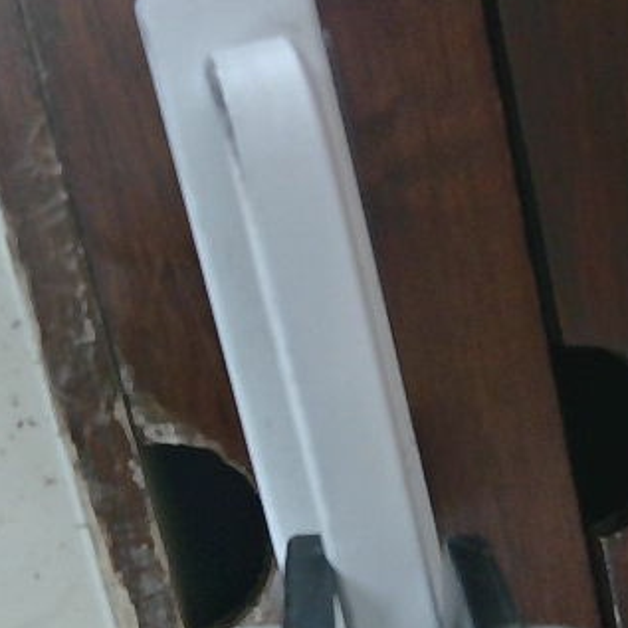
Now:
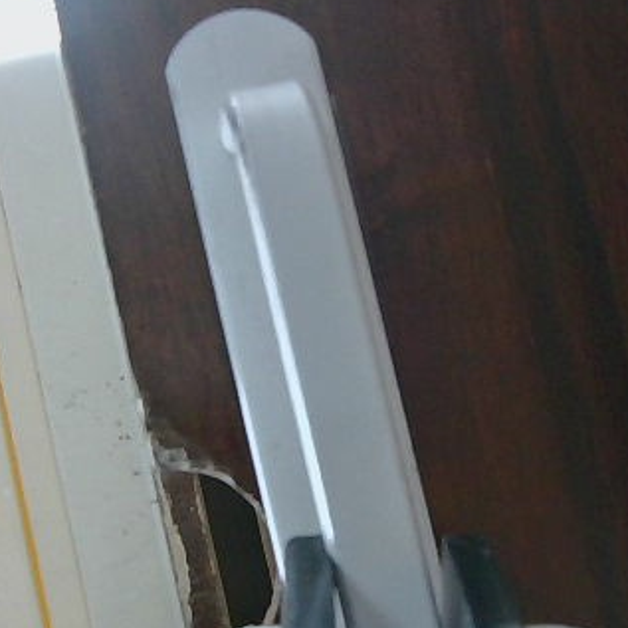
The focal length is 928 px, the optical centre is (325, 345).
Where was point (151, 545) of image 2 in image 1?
[82, 596]
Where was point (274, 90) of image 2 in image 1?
moved
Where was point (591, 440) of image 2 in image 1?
out of view
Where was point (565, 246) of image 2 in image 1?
out of view
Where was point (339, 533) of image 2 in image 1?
moved
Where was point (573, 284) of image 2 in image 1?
out of view
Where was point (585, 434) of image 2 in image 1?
out of view
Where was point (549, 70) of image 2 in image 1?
out of view
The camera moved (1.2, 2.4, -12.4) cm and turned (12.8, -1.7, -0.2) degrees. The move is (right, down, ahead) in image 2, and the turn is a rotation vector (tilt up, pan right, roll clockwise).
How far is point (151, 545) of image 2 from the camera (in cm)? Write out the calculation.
In image 1: (82, 596)
Lens distortion: small
Corrected for the turn = (82, 596) rotated by (-12.8, 1.7, 0.2) degrees = (89, 833)
Parallax in y = 833 − 545 = 288 px
Pixels from centre = 833 − 345 = 488 px
Depth = (focal length × move down − pixels from centre × move ahead) ÷ parallax = (928 × 2.4 − 488 × (-12.4)) ÷ 288 = (2227.2 − (-6051.2)) ÷ 288 = 8278.4 ÷ 288 = 28.7 cm
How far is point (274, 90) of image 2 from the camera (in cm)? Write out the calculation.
In image 1: it moved, so can't triangulate
Estimated depth ≈ 14.1 cm
